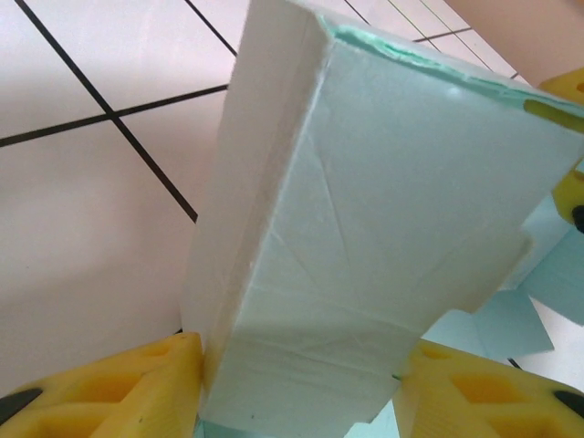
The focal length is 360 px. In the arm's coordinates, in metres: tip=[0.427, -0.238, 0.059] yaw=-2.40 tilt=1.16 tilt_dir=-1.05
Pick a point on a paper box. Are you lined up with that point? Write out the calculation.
Paper box: at (384, 168)
Going straight down, the gripper lands at: (295, 352)
Offset right in the image ≈ -0.011 m (measured in the arm's xy plane; from this camera angle, the point appears right of the landing spot)
Offset up in the image ≈ 0.014 m
Image right, in the arm's axes = (cos(yaw), sin(yaw)) = (cos(-2.40), sin(-2.40)) = (-0.737, -0.675)
Image up, in the arm's axes = (-sin(yaw), cos(yaw)) = (0.675, -0.737)
Move = offset right * image right + offset up * image up = -0.011 * (-0.737, -0.675) + 0.014 * (0.675, -0.737) = (0.018, -0.003) m
Target = tip + move = (0.427, -0.238) + (0.018, -0.003) = (0.445, -0.241) m
Distance to move = sqrt(0.018^2 + (-0.003)^2) = 0.018 m
Lined up (within 0.02 m)? 0.018 < 0.02, so yes
